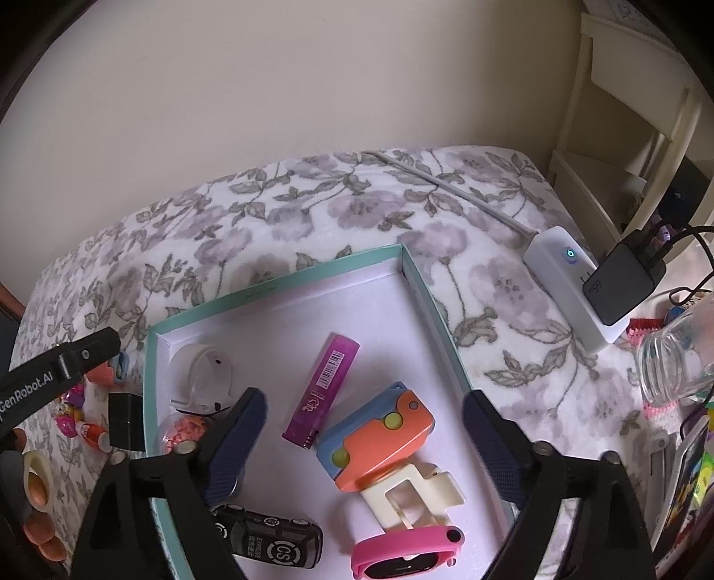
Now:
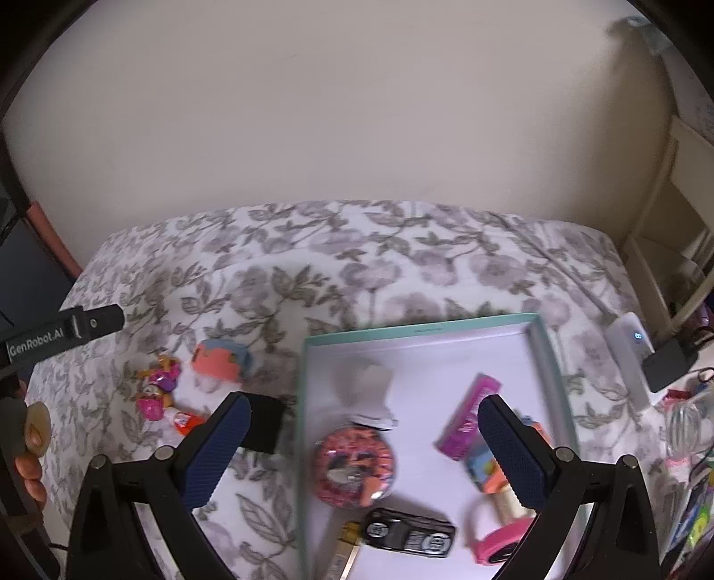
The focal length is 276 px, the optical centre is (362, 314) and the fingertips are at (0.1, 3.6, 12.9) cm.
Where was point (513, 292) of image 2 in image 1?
[383, 228]
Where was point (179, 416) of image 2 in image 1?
[83, 427]
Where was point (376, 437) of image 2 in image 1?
[206, 424]
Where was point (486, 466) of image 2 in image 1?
[336, 455]
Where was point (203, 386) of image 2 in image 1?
[99, 395]
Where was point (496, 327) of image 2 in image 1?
[349, 273]
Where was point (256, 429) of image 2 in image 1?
[118, 427]
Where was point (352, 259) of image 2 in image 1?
[208, 237]
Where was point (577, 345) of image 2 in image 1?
[482, 277]
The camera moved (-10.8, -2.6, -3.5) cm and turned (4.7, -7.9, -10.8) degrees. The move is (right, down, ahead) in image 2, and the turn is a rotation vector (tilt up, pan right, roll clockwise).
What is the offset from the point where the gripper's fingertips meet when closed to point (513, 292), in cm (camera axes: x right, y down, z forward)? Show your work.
Match in image 1: (383, 228)
Lens distortion: too large to triangulate
Depth ≈ 28.4 cm
Right of the camera ≈ 17.5 cm
Down from the camera ≈ -2.6 cm
Offset = (right, down, depth) - fingertips = (17.5, -2.6, 28.4) - (0.1, 3.6, 12.9) = (17.4, -6.2, 15.5) cm
Between the fingers? no
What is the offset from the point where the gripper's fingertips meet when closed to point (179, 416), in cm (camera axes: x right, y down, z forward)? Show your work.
Match in image 1: (83, 427)
Lens distortion: too large to triangulate
Depth ≈ 22.5 cm
Right of the camera ≈ -18.9 cm
Down from the camera ≈ 10.6 cm
Offset = (right, down, depth) - fingertips = (-18.9, 10.6, 22.5) - (0.1, 3.6, 12.9) = (-19.0, 7.0, 9.6) cm
Between the fingers? no
